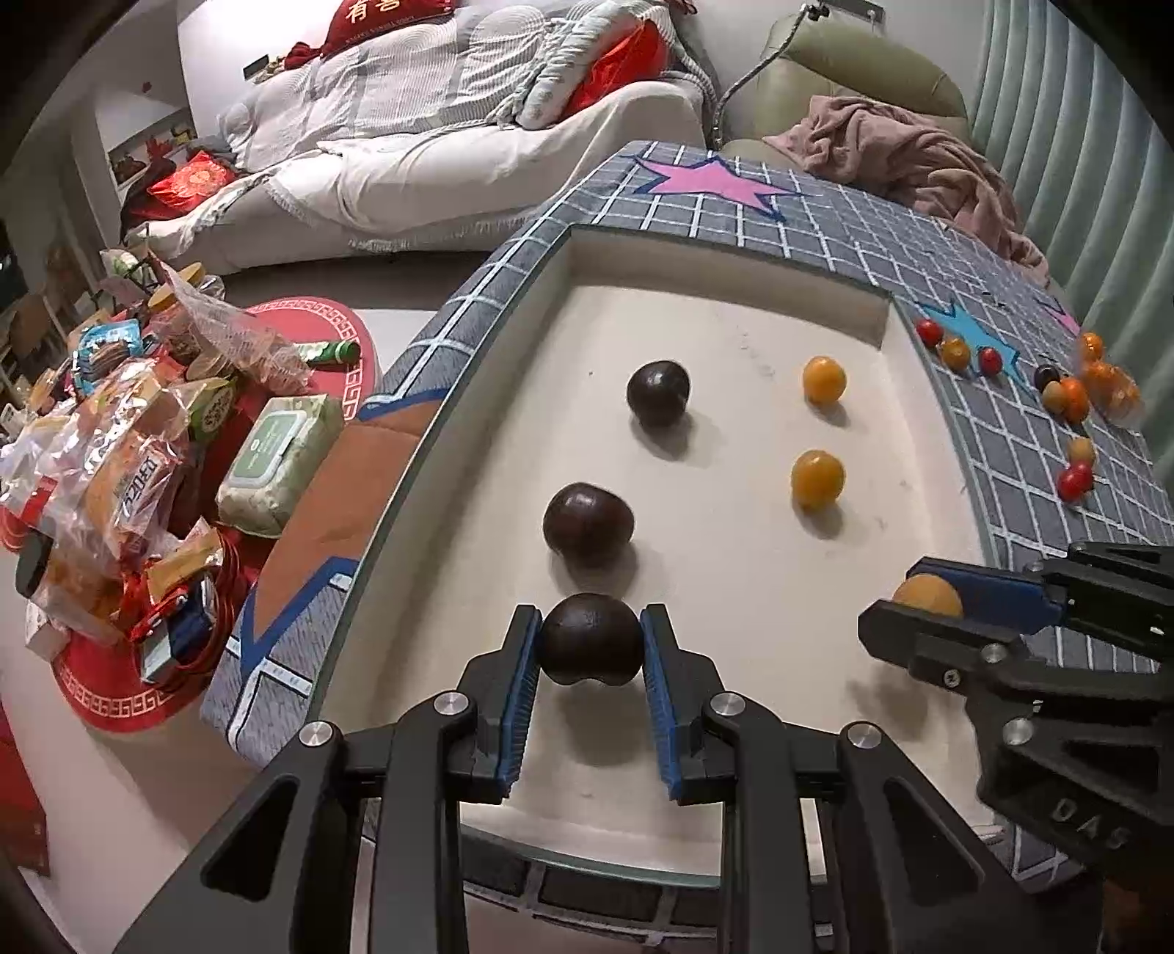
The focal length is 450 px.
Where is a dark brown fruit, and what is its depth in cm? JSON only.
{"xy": [591, 637], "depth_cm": 10.7}
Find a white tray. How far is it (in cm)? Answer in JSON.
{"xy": [734, 587], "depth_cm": 14.8}
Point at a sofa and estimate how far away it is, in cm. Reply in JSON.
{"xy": [439, 147], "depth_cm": 85.6}
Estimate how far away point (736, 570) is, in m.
0.15
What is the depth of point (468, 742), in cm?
7.3
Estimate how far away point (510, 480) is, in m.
0.17
